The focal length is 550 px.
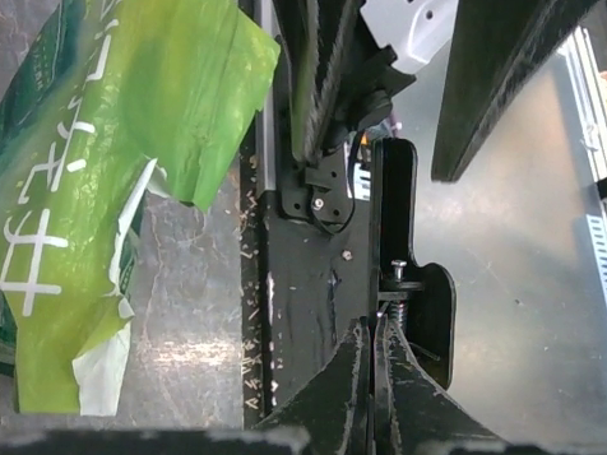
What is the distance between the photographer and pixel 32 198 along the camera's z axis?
240mm

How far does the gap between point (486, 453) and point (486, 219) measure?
0.62 meters

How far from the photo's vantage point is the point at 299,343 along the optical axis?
0.47m

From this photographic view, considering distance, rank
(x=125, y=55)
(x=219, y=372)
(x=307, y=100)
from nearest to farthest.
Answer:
(x=307, y=100) < (x=125, y=55) < (x=219, y=372)

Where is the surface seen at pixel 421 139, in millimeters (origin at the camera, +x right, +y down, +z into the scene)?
(135, -100, 622)

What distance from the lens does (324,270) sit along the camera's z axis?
19.72 inches

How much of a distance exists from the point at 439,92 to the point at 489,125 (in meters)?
0.54

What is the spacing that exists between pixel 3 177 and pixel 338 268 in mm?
297

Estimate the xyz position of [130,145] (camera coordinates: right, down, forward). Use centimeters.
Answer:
(-7.3, -3.5, 25.3)

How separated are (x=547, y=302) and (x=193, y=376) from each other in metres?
0.42

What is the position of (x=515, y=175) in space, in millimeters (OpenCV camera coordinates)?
(270, -67, 677)

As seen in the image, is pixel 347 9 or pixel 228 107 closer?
pixel 347 9

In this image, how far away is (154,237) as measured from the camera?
0.45 metres

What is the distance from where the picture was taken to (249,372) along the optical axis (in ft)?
1.46

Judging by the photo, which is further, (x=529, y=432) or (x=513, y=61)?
(x=529, y=432)

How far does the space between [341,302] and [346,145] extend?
0.526 ft

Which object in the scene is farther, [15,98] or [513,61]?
[15,98]

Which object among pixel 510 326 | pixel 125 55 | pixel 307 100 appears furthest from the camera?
pixel 510 326

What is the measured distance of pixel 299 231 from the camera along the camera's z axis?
1.658 feet

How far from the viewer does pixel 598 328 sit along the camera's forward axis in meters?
0.64

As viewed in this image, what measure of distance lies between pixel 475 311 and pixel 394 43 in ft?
0.97

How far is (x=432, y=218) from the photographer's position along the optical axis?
58.4 centimetres

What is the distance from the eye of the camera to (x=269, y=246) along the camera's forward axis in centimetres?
48.8
